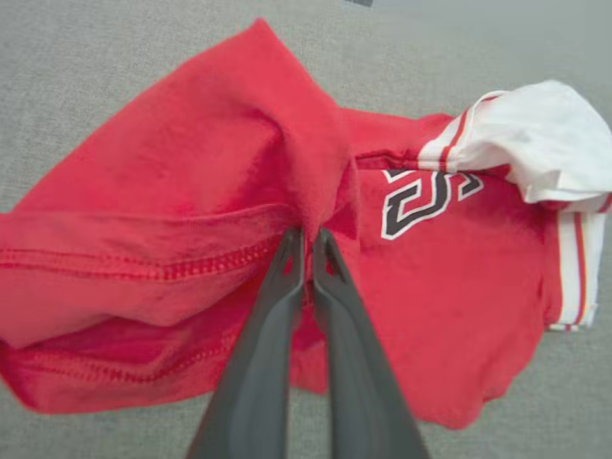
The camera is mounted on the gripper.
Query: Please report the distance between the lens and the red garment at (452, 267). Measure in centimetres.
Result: 17cm
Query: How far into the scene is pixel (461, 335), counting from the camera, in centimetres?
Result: 16cm
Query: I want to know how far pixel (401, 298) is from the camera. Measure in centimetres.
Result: 16cm
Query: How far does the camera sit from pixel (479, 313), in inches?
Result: 7in
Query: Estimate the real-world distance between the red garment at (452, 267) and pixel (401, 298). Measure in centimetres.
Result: 4cm
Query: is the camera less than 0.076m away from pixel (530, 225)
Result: nope
